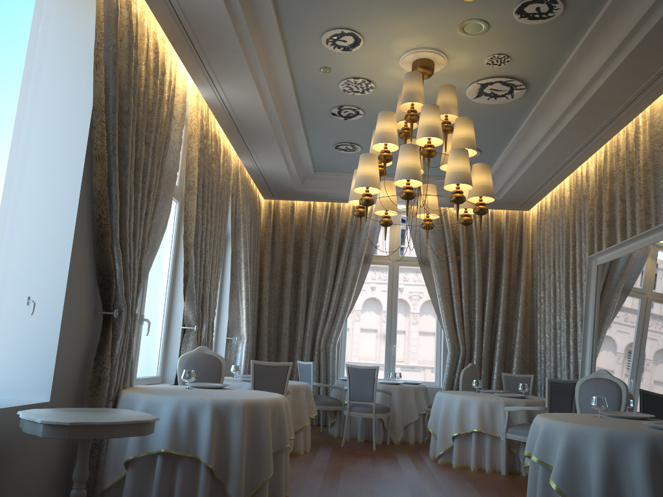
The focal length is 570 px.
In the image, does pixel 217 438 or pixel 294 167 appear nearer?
pixel 217 438

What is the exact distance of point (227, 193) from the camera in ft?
27.2

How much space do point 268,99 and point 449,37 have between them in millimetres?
2230

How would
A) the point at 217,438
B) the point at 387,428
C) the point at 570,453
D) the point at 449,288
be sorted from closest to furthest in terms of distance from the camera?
the point at 570,453 < the point at 217,438 < the point at 387,428 < the point at 449,288

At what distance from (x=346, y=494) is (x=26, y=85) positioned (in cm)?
434

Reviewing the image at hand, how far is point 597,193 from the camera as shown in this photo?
7.73 metres

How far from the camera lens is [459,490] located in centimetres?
555

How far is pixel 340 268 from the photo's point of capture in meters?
10.5

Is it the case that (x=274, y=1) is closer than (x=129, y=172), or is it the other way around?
(x=129, y=172)

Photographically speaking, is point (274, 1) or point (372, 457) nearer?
point (274, 1)

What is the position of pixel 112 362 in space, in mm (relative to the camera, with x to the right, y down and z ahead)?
(-1736, 908, 4562)

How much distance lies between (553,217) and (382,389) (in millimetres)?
4205

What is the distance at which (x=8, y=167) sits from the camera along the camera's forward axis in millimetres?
4415

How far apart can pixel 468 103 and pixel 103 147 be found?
4382 millimetres

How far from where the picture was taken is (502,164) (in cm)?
888

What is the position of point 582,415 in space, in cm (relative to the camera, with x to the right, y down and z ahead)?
(210, 140, 481)

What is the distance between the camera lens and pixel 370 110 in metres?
7.34

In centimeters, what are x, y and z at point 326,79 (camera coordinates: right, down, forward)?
(-6, -194, 661)

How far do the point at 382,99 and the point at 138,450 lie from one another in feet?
15.7

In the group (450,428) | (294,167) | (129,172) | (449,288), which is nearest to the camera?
(129,172)

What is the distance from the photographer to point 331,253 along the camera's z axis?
1066cm

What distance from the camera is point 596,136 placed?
7103mm

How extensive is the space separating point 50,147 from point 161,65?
5.41 ft
